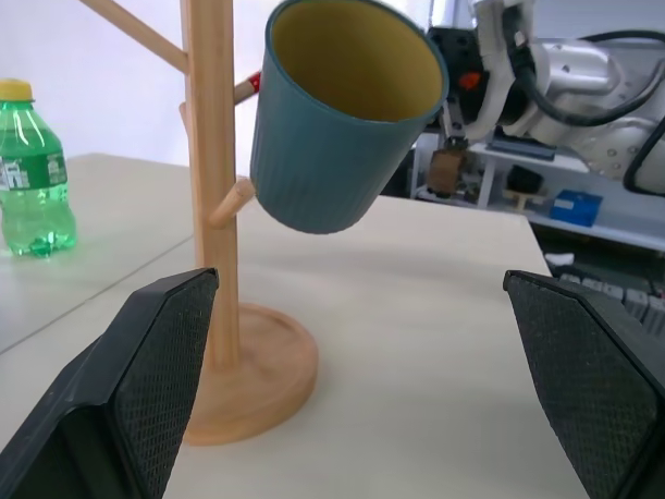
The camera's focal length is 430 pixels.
Tell me which of the spot at (327, 113) and the spot at (199, 87) is more distant from the lens. Return JSON. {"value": "spot at (199, 87)"}
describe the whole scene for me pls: A wooden stand with angled pegs sits on a pale tabletop, with a blue-green mug tilted beside it near a second robot arm. A green plastic bottle with a yellow cap is on the left, and two dark gripper fingers frame the bottom of the view. Shelves with assorted items are in the background on the right.
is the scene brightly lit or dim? Brightly lit
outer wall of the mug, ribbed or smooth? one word Ribbed
